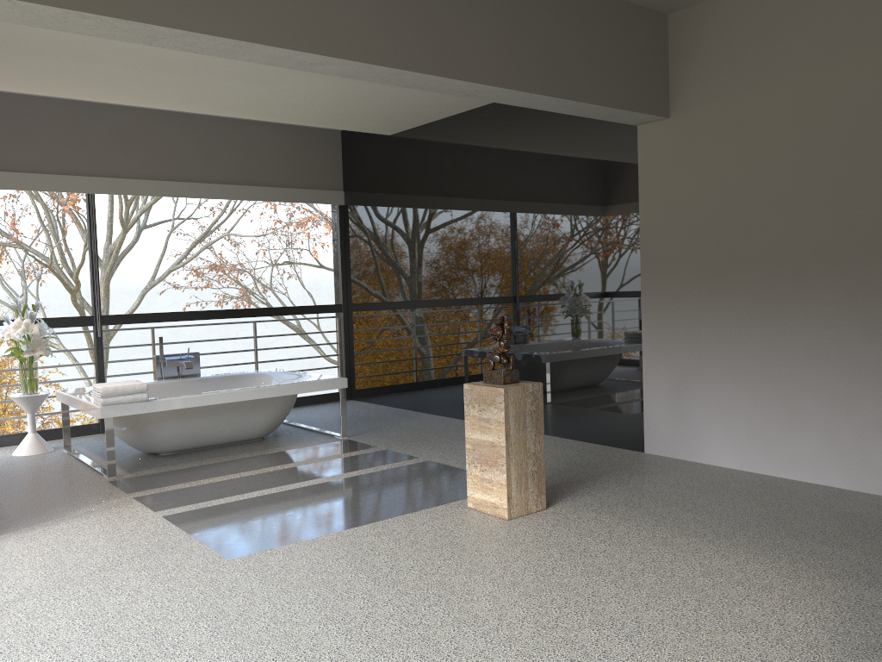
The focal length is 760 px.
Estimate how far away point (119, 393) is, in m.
5.311
